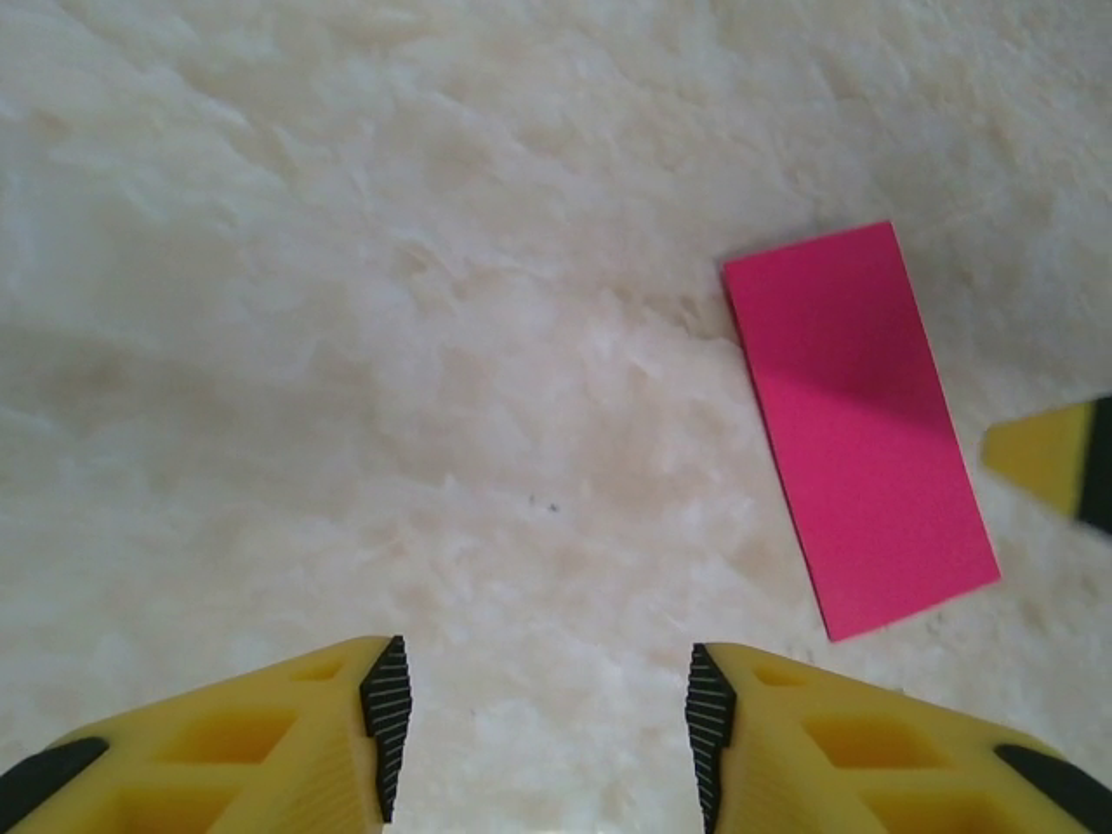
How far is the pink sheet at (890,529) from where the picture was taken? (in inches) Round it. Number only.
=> 13
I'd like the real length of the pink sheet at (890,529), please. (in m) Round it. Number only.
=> 0.20
